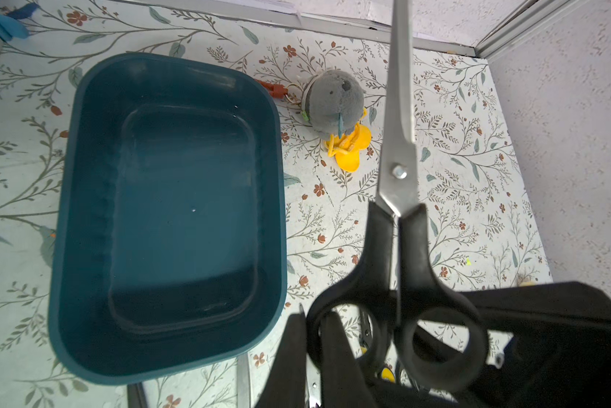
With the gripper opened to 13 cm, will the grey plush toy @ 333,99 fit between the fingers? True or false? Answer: True.
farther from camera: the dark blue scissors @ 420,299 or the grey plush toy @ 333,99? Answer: The grey plush toy, by depth.
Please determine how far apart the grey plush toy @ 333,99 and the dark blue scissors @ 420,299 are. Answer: roughly 0.236 m
